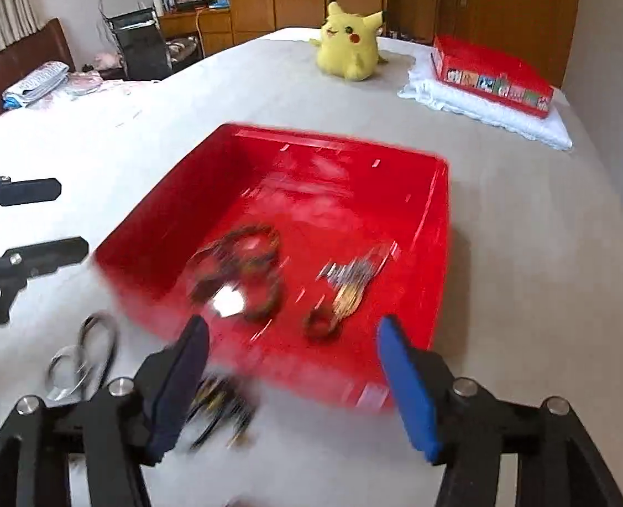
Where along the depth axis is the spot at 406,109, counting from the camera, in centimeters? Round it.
Roughly 53 cm from the viewpoint.
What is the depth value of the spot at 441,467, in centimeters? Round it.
Roughly 19 cm from the viewpoint.
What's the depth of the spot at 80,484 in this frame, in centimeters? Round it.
It's about 16 cm away.
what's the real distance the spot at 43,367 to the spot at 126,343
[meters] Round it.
Around 0.09 m.
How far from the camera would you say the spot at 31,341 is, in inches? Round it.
It's 9 in away.
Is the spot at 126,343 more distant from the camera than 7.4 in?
yep
